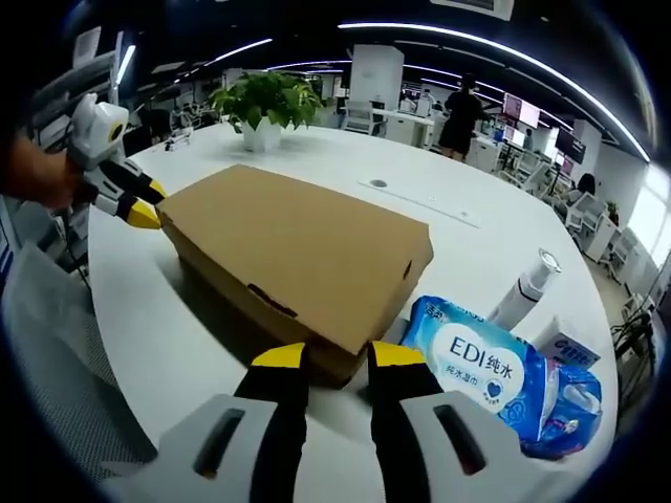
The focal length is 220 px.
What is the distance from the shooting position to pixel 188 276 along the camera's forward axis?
24.5 centimetres

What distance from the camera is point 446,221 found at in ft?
1.301

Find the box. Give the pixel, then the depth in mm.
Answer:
(299, 246), 161 mm

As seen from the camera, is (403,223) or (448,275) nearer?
(403,223)

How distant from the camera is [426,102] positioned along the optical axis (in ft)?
13.396

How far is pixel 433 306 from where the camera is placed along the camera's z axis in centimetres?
19.2

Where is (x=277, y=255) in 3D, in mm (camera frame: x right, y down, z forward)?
(-42, 5, 152)

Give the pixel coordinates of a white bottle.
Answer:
(529, 281)

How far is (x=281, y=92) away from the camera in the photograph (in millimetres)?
537

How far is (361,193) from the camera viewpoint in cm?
45.7

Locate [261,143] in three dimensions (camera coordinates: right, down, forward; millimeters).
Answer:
(-255, -357, 662)

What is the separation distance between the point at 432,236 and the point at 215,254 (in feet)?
1.080

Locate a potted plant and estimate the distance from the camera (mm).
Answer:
(262, 103), 545 mm

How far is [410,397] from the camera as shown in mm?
63

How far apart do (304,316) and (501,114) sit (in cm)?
668.7

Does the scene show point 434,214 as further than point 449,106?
No

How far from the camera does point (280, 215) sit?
192 mm

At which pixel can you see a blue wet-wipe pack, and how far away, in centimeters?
(474, 367), 14.0 centimeters

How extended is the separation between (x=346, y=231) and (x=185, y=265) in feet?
0.779

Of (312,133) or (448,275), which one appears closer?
(448,275)

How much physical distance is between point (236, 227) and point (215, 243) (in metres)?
0.024
